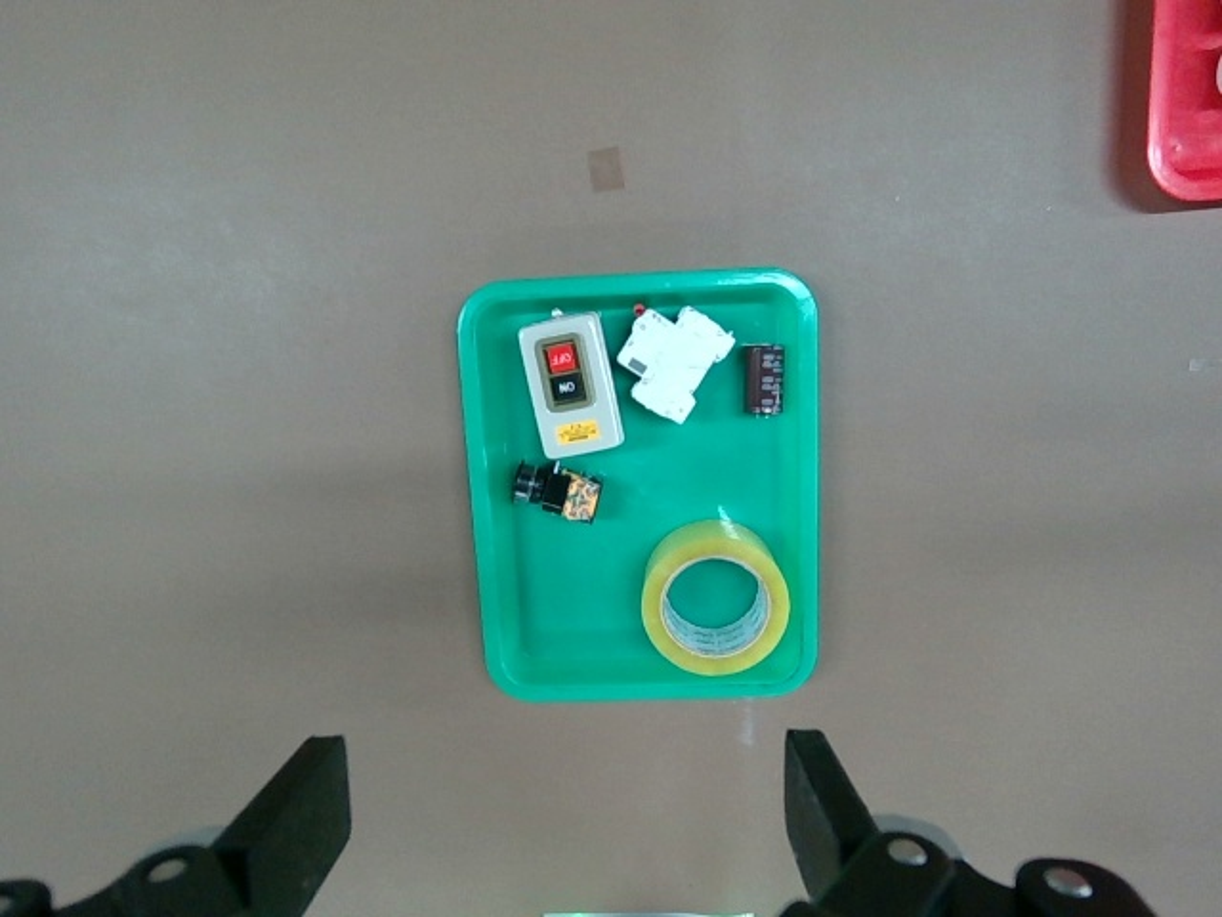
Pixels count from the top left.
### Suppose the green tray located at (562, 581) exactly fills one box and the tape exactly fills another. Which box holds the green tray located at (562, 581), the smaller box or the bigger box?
the bigger box

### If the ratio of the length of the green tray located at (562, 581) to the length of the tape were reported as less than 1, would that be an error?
yes

